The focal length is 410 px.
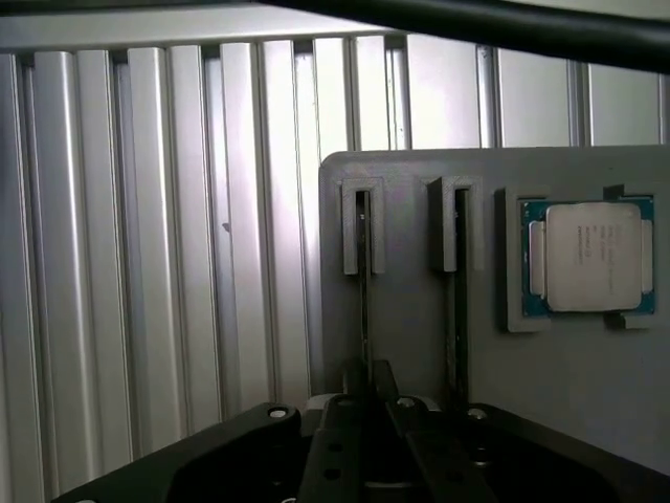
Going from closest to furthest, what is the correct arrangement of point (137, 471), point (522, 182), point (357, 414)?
point (137, 471) < point (357, 414) < point (522, 182)

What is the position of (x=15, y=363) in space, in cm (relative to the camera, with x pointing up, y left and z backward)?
(-4.7, 14.2, -18.1)

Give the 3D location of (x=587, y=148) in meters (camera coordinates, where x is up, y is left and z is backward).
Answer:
(0.046, -0.107, -0.173)

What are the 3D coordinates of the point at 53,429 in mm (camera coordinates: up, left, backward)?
(-77, 125, -182)

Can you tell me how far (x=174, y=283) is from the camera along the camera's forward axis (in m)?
0.18

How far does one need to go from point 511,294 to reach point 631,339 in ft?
0.20

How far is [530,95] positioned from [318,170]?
0.322ft

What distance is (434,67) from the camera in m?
0.18

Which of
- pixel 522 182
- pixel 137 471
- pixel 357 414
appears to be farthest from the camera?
pixel 522 182

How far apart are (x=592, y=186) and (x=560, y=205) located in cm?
2.7

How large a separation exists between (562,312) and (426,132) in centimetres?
9.6

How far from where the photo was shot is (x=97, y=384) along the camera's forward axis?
0.595 feet

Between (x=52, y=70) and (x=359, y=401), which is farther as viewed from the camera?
(x=52, y=70)

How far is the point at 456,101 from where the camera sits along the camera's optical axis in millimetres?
178

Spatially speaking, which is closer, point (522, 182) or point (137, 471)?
point (137, 471)

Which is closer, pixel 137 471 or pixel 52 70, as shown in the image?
pixel 137 471

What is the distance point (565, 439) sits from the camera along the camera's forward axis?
9.0 centimetres

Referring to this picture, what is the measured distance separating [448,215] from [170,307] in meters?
0.12

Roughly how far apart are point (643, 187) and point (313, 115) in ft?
0.45

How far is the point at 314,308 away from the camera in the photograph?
7.12 inches

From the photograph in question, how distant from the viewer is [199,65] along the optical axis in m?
0.18

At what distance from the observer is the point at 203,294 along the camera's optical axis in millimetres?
181

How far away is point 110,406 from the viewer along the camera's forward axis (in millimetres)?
181
